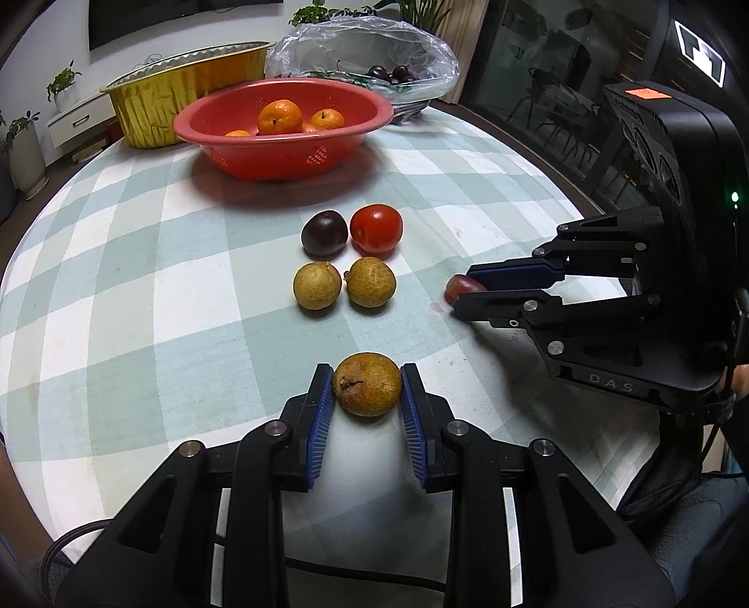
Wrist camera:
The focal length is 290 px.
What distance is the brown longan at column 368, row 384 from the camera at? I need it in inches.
4.1 in or so.
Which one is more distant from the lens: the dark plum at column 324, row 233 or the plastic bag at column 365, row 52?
It would be the plastic bag.
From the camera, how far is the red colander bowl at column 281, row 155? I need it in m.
Roughly 0.176 m from the viewpoint.
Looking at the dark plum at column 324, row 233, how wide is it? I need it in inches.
roughly 1.2 in
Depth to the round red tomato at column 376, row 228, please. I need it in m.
Close to 0.169 m.
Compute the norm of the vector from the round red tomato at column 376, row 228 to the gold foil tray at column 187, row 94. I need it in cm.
Around 26.2 cm.
